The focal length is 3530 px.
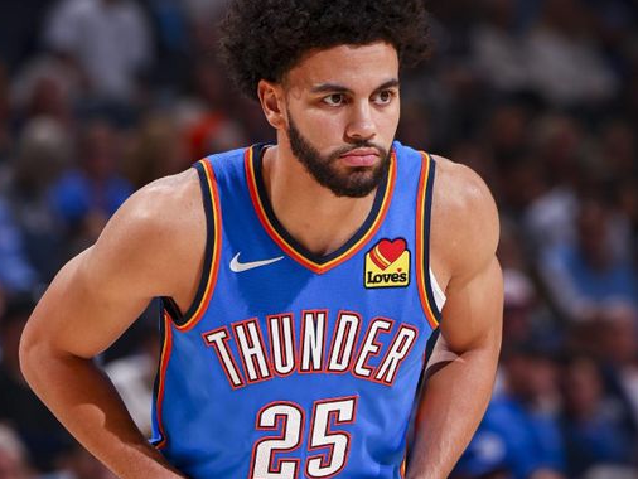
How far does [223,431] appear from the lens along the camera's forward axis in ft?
24.2

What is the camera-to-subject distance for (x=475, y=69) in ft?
83.9

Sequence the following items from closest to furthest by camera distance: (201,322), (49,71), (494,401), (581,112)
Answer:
(201,322)
(494,401)
(49,71)
(581,112)

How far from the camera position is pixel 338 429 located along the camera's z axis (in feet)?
24.2

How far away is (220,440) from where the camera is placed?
7.40 m

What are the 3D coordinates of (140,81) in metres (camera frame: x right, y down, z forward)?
(-1.21, -1.07, 23.88)

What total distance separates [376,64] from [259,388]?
2.38ft

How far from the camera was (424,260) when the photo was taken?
7.51 m

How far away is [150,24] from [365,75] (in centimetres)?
1716

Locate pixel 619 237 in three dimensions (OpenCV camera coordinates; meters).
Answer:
(1.98, -0.01, 23.20)

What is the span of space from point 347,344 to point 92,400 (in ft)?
1.93

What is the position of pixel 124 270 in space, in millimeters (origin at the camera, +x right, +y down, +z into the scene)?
(-396, 63, 7167)

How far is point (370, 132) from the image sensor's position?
279 inches

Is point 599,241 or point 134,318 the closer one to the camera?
point 134,318

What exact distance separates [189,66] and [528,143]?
237 centimetres

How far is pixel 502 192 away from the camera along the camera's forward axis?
23.2 metres

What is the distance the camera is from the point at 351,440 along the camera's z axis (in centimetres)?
740

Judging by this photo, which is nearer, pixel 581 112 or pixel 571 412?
pixel 571 412

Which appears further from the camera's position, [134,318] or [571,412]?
[571,412]

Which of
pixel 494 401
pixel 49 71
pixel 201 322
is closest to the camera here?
pixel 201 322

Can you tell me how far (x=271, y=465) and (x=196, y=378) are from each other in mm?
243

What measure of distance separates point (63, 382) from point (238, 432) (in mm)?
414

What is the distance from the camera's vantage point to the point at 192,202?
7326 millimetres
